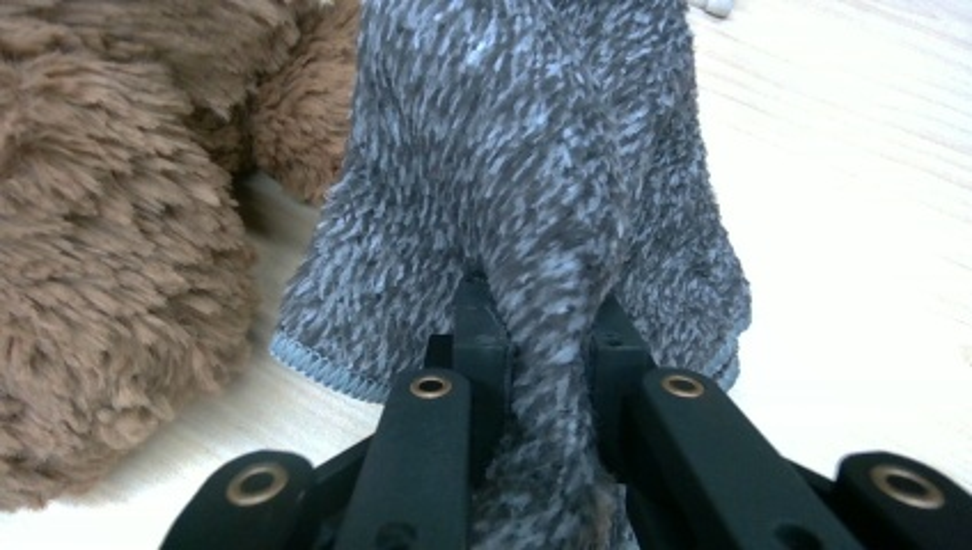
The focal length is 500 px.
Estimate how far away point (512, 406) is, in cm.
8.1
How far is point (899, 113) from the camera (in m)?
0.217
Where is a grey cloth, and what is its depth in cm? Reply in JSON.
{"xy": [539, 207], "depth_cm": 8.3}
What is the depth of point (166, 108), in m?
0.118
